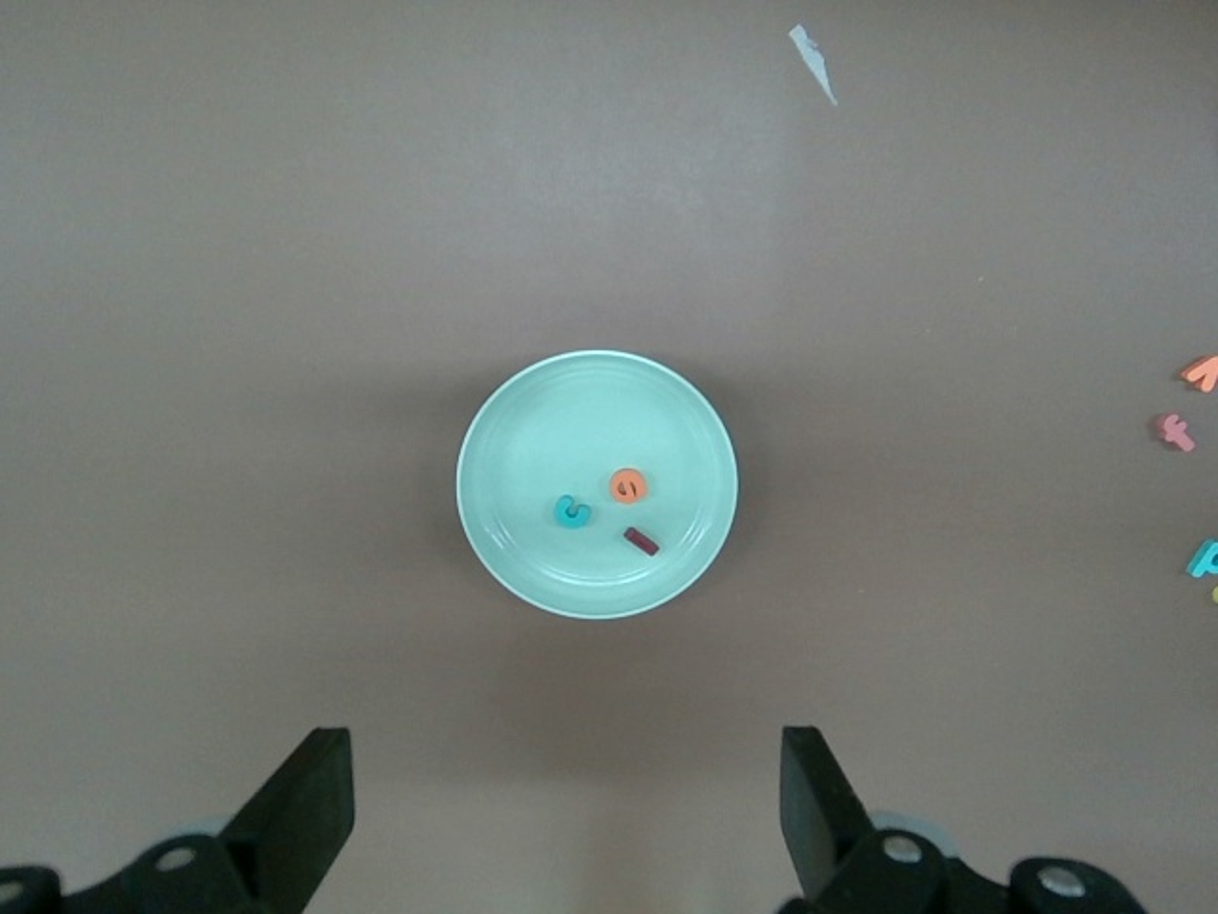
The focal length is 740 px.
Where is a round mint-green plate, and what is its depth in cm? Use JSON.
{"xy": [581, 417], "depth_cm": 52.7}
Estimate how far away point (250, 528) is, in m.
0.547
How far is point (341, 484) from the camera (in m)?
0.540
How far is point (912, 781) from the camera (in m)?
0.616
